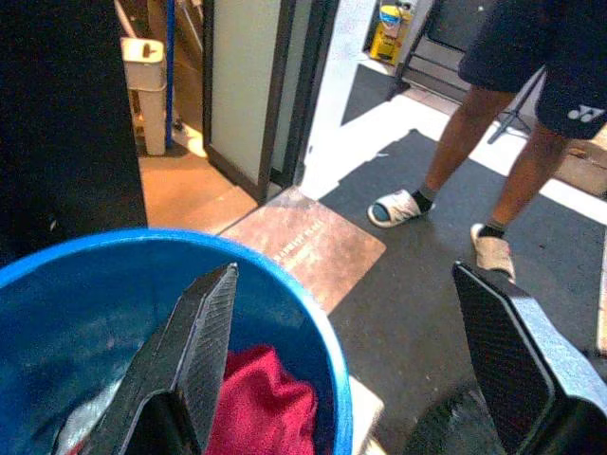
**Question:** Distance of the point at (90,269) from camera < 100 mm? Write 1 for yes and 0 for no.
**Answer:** 0

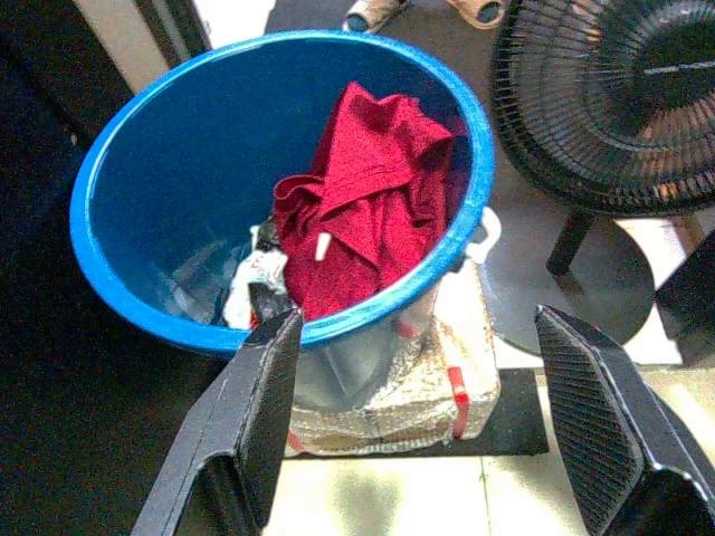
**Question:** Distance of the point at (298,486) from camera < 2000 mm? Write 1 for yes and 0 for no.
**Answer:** 1

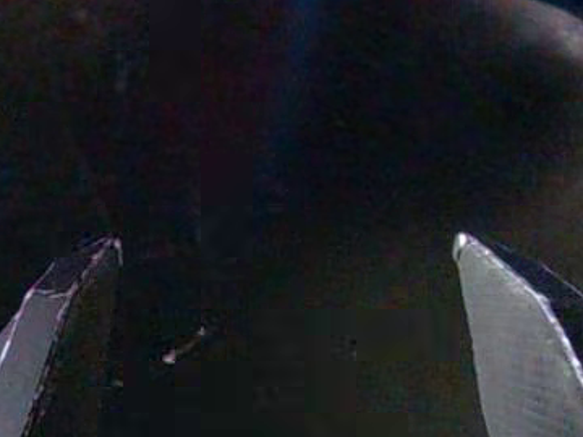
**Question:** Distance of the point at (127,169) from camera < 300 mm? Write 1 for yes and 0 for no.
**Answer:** 1

